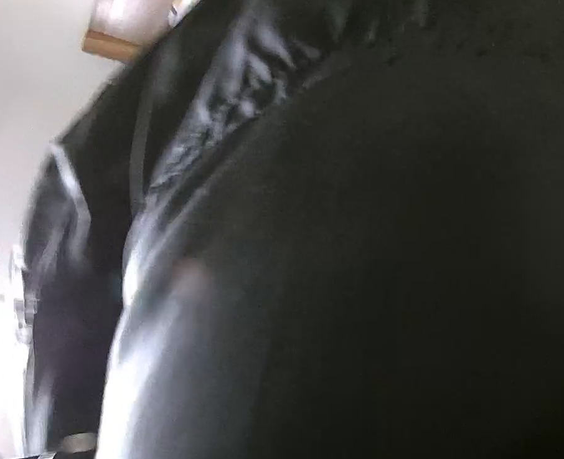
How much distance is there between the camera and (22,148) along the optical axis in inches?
63.87

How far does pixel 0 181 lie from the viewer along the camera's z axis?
149.1 cm

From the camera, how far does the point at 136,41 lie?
1563mm

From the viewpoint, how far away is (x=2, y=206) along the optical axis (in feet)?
4.76

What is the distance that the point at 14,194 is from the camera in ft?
4.95

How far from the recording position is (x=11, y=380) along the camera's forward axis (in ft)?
3.80

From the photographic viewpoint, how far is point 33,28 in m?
1.44

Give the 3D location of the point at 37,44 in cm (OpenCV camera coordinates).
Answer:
(-125.8, -98.0, 151.2)

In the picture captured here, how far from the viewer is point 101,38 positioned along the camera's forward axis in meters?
1.52

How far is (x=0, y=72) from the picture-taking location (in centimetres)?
157.7
